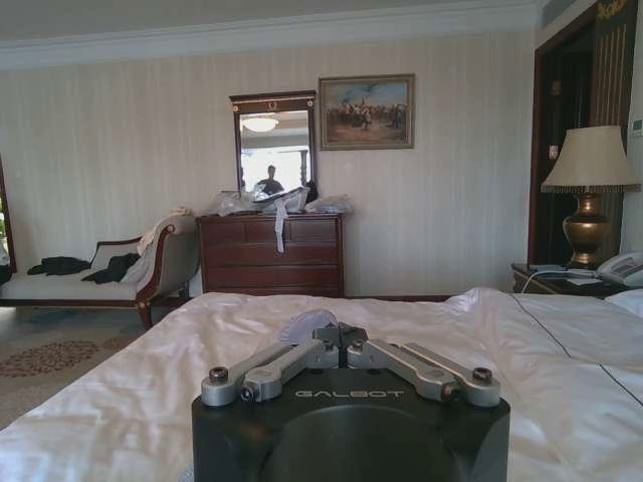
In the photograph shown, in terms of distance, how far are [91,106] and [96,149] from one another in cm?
38.9

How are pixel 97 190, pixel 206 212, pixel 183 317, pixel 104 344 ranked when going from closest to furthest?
pixel 183 317 → pixel 104 344 → pixel 206 212 → pixel 97 190

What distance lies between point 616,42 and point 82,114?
4145mm

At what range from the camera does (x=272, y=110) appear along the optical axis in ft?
11.241

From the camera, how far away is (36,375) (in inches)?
95.19

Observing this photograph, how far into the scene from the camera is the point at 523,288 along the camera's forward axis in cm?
201.8

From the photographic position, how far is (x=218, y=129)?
3.558m

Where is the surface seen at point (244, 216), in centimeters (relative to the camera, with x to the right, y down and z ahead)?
(-56.8, -21.8, 312.5)

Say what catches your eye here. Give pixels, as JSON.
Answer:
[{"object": "clothes", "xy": [306, 323]}]

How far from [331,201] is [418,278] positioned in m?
1.107

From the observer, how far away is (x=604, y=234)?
6.614 ft

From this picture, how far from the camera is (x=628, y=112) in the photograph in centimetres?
208.9

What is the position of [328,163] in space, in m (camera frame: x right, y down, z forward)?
(0.103, -0.715, 3.490)

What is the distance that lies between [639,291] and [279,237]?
2215 millimetres

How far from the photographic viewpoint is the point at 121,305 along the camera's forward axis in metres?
3.061

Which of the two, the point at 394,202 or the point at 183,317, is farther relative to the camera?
the point at 394,202

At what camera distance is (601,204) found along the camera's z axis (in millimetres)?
2168

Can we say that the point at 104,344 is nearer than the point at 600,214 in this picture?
No
